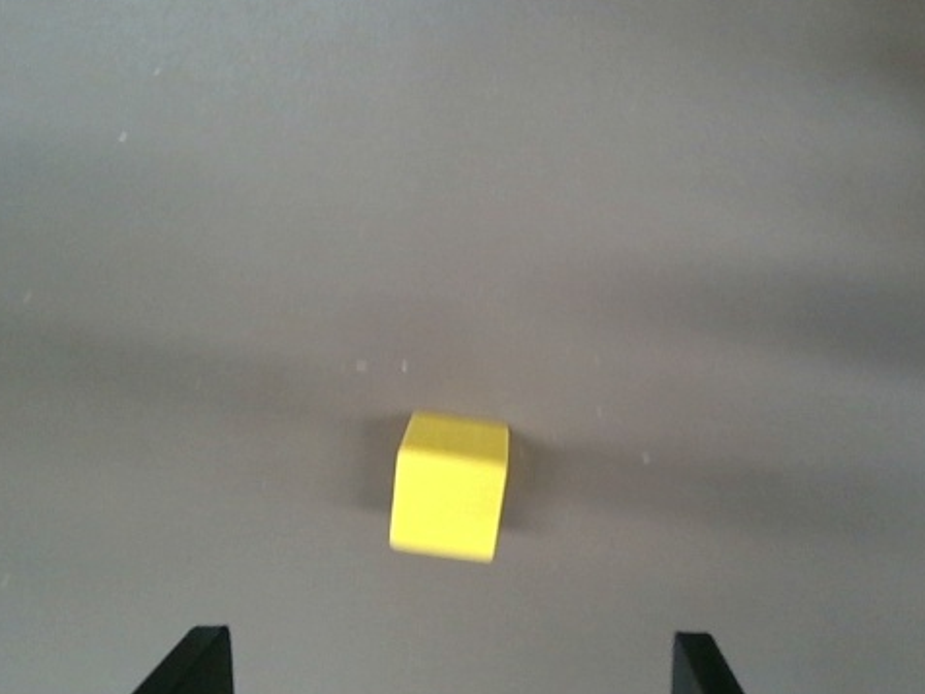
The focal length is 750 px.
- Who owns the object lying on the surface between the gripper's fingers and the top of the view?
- The photo cannot show that.
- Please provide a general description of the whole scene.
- A single bright yellow block rests on a plain grey surface marked by a few small pale specks. Soft shadows extend across the surface, including on either side of the block. The dark tips of what appear to be two gripper fingers are visible along the bottom edge.
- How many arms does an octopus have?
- Eight arms.
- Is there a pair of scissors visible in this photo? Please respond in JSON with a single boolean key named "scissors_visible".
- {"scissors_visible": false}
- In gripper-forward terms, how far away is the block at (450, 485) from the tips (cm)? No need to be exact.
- Approx. 18 cm.
